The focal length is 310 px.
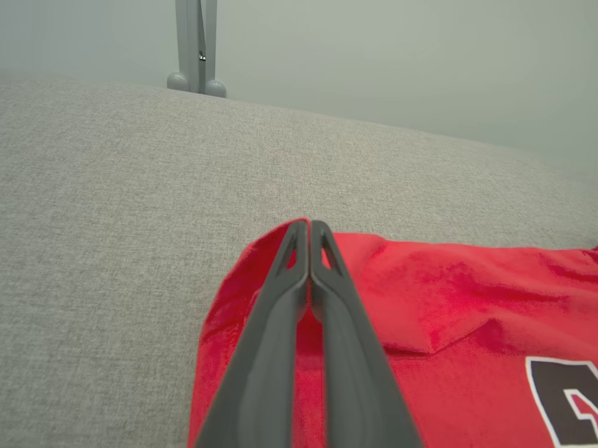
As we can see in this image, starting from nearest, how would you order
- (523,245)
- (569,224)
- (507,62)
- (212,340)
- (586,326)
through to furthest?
(212,340), (586,326), (523,245), (569,224), (507,62)

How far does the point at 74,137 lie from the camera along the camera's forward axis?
7.88 inches

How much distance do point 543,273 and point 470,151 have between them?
0.537ft

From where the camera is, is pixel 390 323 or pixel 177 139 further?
pixel 177 139

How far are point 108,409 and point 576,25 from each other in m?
0.774

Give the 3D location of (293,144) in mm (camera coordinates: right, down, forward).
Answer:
(-4, -65, 246)

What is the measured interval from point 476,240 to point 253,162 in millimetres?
164

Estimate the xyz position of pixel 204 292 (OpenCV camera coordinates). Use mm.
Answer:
(-44, 32, 143)

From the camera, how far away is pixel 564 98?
0.574 meters

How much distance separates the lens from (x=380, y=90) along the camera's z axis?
0.562 metres

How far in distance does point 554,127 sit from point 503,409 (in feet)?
2.372

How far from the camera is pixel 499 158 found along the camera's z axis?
1.062ft

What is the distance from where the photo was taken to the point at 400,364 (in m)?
0.142

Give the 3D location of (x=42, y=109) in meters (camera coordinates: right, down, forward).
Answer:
(-0.191, -0.085, 0.217)

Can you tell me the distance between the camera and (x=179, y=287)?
0.467 ft

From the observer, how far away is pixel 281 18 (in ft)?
1.554

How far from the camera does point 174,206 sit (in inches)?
6.84

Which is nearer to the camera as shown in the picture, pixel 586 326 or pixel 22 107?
pixel 586 326

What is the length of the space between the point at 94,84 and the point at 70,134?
8.8 cm

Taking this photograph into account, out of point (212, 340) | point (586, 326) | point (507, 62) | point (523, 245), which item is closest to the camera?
point (212, 340)

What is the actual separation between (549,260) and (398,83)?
453 millimetres

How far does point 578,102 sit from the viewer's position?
0.580 m
